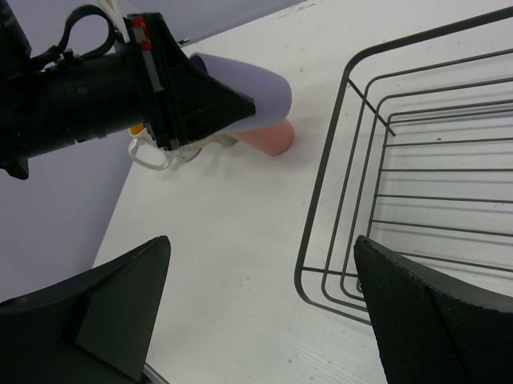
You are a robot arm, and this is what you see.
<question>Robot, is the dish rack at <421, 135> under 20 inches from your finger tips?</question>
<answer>yep</answer>
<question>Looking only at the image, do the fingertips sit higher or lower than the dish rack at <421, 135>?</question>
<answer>lower</answer>
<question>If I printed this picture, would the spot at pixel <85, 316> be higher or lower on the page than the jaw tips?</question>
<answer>lower</answer>
